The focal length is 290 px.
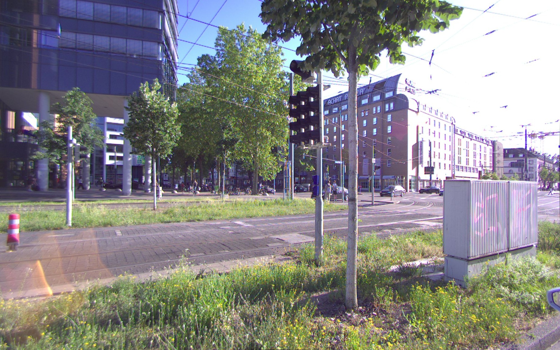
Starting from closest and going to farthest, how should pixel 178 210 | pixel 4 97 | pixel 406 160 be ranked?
pixel 178 210 < pixel 4 97 < pixel 406 160

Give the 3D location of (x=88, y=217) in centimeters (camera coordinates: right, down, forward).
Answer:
(-729, 144, 1081)

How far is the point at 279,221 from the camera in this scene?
11.7 metres

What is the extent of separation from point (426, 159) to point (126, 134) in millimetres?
77725

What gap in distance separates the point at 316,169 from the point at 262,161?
99.2ft

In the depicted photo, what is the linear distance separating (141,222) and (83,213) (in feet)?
7.05

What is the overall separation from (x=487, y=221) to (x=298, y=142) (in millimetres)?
3421

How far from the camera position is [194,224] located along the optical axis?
10548 millimetres

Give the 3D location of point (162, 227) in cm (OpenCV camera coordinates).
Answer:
(-413, 166, 991)

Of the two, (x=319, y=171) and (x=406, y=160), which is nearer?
(x=319, y=171)

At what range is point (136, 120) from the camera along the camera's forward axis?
13.7 m

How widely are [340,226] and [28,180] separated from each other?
30.8 meters

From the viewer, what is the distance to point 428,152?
67.6 m

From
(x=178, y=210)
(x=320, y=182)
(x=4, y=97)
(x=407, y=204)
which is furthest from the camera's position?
(x=4, y=97)

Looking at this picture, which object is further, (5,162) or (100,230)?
(5,162)

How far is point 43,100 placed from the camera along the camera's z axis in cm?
2799

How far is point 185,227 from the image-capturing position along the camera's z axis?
33.1 ft

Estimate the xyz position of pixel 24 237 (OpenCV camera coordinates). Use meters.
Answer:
(-7.19, 1.62, 8.02)

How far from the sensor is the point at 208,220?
1163 centimetres

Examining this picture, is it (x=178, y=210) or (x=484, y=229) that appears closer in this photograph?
(x=484, y=229)

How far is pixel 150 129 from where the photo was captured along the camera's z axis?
47.3 ft

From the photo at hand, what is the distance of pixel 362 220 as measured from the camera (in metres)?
12.3

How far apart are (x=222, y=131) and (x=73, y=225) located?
1800 centimetres
